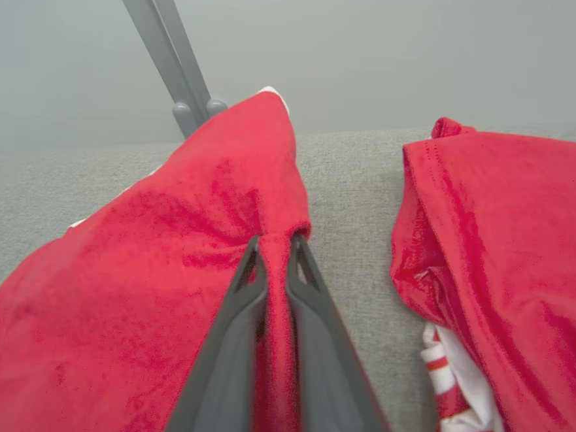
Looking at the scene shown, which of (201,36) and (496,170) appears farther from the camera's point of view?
(201,36)

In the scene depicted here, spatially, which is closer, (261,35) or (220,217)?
(220,217)

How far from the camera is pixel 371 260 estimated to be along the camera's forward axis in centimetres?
19.8

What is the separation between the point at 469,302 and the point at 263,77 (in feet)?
1.58

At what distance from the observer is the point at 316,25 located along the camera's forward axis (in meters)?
0.46

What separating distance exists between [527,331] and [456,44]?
45.8 cm

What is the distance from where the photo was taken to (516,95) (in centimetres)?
51.4

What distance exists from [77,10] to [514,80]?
0.67 m

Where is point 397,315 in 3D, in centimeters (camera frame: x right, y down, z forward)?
(5.8, 5.3, 17.6)

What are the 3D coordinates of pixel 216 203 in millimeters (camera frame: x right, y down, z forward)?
(-28, -5, 123)

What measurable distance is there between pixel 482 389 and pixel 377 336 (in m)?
0.05

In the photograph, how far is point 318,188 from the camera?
24.3 centimetres

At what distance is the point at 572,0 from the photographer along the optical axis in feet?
1.33

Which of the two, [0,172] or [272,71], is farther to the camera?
[272,71]

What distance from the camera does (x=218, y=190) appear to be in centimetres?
12.4

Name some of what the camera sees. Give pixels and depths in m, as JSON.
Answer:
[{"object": "grey post", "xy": [168, 49], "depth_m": 0.505}, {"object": "garment", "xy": [142, 277], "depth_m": 0.122}]

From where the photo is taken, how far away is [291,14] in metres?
0.45

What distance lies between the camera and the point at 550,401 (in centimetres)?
12.1
